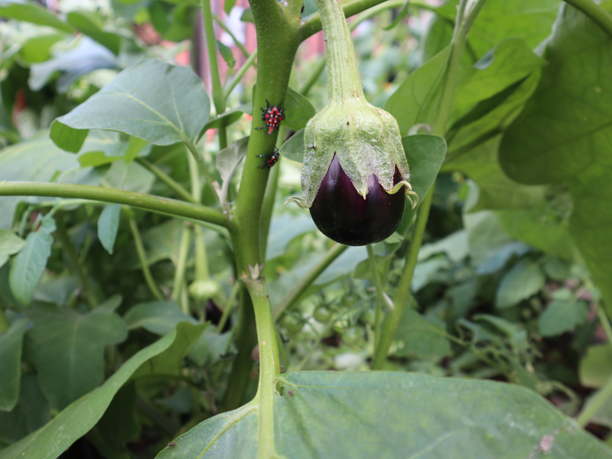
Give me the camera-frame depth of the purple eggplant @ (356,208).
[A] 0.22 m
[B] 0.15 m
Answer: A
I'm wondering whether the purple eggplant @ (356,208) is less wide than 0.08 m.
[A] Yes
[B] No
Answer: A
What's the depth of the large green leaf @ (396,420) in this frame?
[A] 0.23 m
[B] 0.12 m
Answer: A
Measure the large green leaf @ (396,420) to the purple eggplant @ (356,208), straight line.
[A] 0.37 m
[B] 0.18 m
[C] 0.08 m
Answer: C
